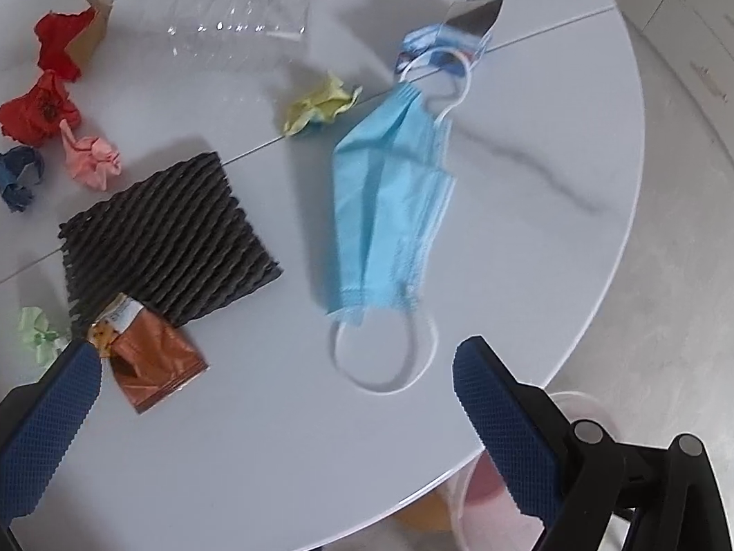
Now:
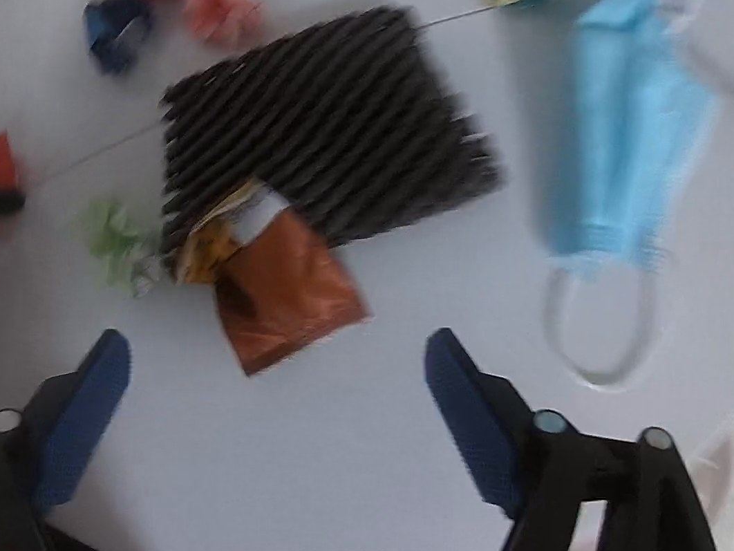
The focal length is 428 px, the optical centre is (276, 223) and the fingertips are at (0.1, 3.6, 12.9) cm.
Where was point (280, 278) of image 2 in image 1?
[147, 349]
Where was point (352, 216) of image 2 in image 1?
[184, 306]
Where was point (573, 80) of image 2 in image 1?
[334, 192]
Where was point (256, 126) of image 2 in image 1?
[123, 251]
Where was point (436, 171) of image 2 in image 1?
[234, 272]
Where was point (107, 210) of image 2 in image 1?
[34, 316]
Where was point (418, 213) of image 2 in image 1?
[226, 300]
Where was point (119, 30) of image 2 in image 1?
[19, 173]
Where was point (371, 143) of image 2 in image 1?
[194, 258]
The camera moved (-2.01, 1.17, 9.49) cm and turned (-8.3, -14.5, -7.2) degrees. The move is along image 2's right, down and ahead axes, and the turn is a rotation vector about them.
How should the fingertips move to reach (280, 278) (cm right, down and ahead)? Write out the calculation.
Same point in image 1: (147, 349)
Lens distortion: too large to triangulate
Estimated depth ≈ 14.5 cm
Right of the camera = (x - centre x) * depth / focal length = (280 - 276) * 14.5 / 428 = 0.1 cm
Down from the camera = (y - centre y) * depth / focal length = (278 - 223) * 14.5 / 428 = 1.9 cm
From the fingertips = (right, down, depth) - fingertips = (0.1, 1.9, 14.5) - (0.1, 3.6, 12.9) = (0.0, -1.7, 1.6) cm
Between the fingers? no
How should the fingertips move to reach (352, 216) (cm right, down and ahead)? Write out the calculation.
Same point in image 1: (184, 306)
Lens distortion: too large to triangulate
Estimated depth ≈ 15.1 cm
Right of the camera = (x - centre x) * depth / focal length = (352 - 276) * 15.1 / 428 = 2.7 cm
Down from the camera = (y - centre y) * depth / focal length = (216 - 223) * 15.1 / 428 = -0.2 cm
From the fingertips = (right, down, depth) - fingertips = (2.7, -0.2, 15.1) - (0.1, 3.6, 12.9) = (2.6, -3.8, 2.2) cm
Between the fingers? no
